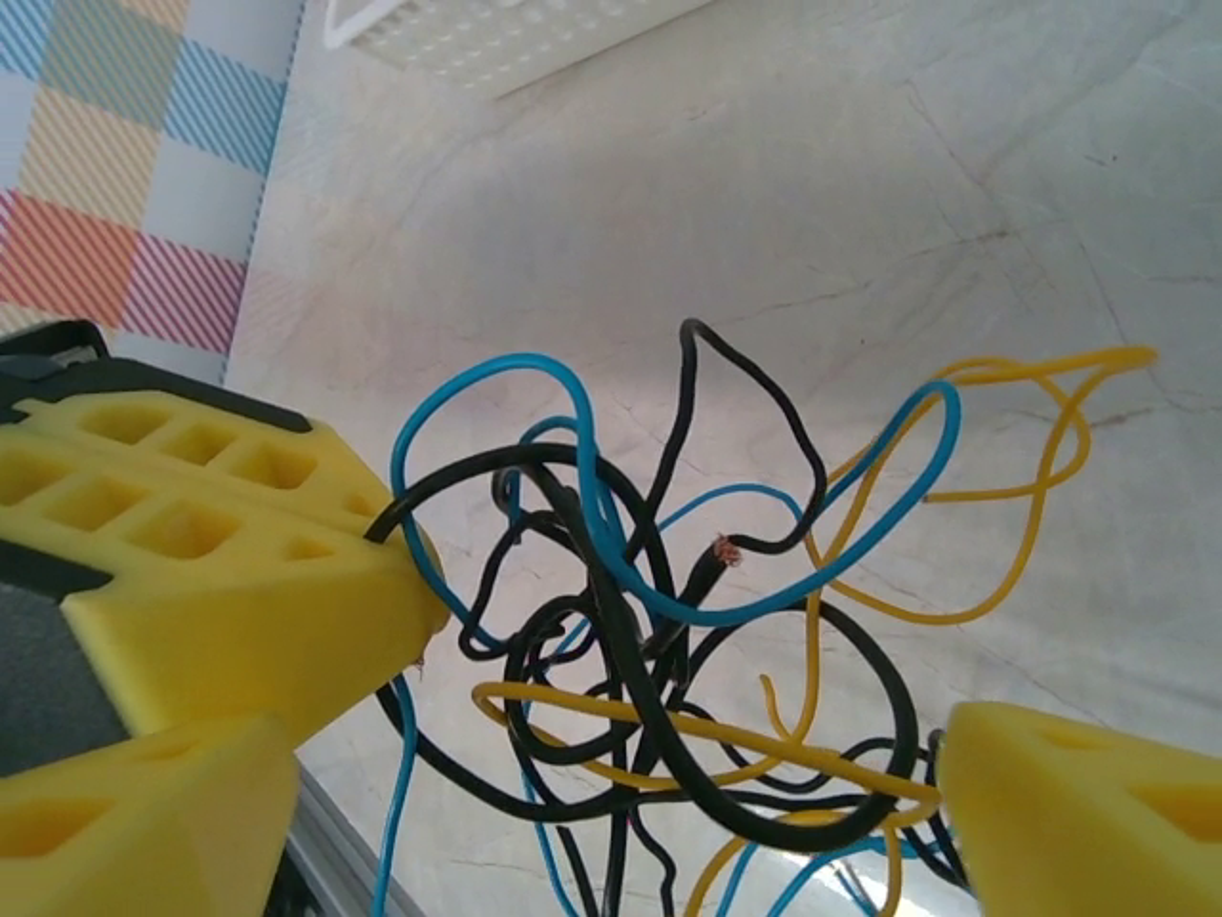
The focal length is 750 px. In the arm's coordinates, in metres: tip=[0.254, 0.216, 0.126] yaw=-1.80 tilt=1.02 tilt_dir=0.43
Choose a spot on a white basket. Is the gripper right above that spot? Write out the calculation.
White basket: pixel (493, 46)
Going straight down, the gripper lands at: (973, 707)
Offset right in the picture ~ -0.142 m
Offset up in the picture ~ 0.263 m
Picture right, in the arm's axes = (cos(yaw), sin(yaw)) = (cos(-1.80), sin(-1.80)) = (-0.227, -0.974)
Picture up, in the arm's axes = (-sin(yaw), cos(yaw)) = (0.974, -0.227)
Move = offset right * picture right + offset up * picture up = -0.142 * (-0.227, -0.974) + 0.263 * (0.974, -0.227) = (0.288, 0.079) m
New position = tip + move = (0.254, 0.216) + (0.288, 0.079) = (0.542, 0.295) m
Distance to move = sqrt(0.288**2 + 0.079**2) = 0.299 m
Lined up (within 0.02 m)? 0.299 >= 0.02, so no
